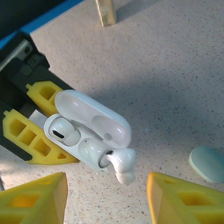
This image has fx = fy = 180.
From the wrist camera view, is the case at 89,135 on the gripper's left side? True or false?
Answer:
True.
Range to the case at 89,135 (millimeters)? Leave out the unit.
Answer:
131
